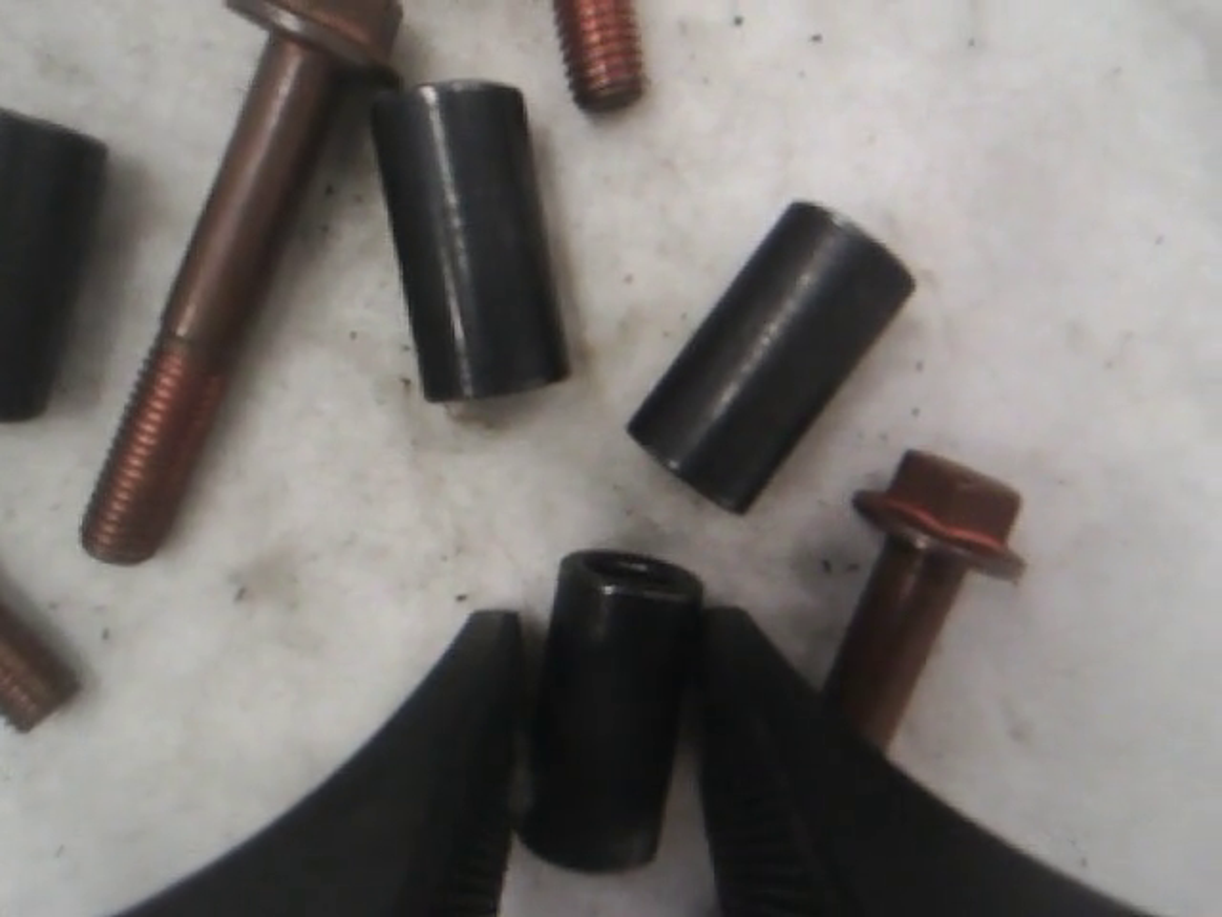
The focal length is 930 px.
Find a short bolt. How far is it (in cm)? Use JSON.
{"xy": [919, 574], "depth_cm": 11.1}
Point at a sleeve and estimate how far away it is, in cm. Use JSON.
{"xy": [606, 746], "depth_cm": 10.7}
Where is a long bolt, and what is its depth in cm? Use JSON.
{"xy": [199, 308], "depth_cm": 10.6}
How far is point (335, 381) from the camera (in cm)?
11.6
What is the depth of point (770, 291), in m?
0.10
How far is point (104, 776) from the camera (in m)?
0.12
